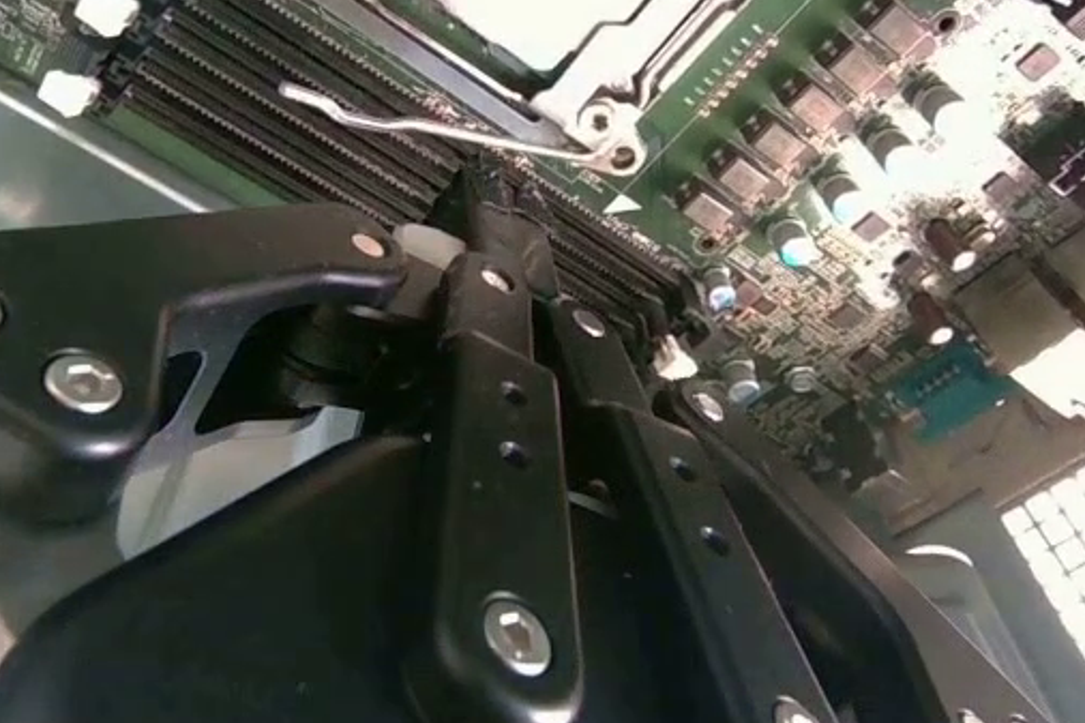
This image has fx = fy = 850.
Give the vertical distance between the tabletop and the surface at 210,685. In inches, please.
Its height is 5.3 in.
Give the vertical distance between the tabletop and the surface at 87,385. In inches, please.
Its height is 4.5 in.
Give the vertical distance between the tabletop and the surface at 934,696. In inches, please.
It's 4.8 in up.
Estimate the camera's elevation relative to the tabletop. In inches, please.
It's 6.4 in up.
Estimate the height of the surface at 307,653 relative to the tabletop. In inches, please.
Its height is 5.1 in.
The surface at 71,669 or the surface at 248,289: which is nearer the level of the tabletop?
The surface at 248,289 is lower.
